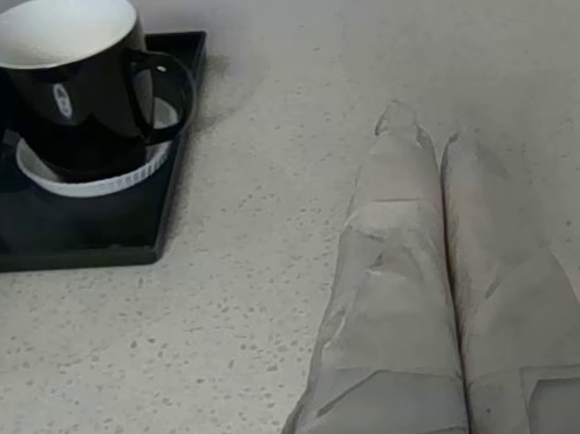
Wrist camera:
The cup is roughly 9 centimetres across.
